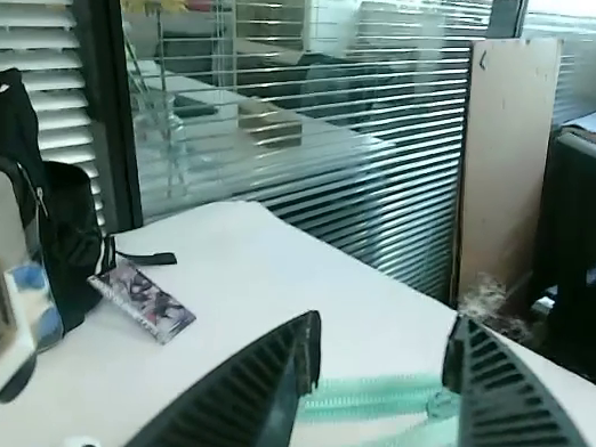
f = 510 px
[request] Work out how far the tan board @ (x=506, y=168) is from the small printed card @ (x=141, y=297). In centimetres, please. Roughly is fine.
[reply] around 98 cm
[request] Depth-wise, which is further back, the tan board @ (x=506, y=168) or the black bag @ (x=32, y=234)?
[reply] the tan board
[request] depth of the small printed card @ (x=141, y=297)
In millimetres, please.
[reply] around 507 mm
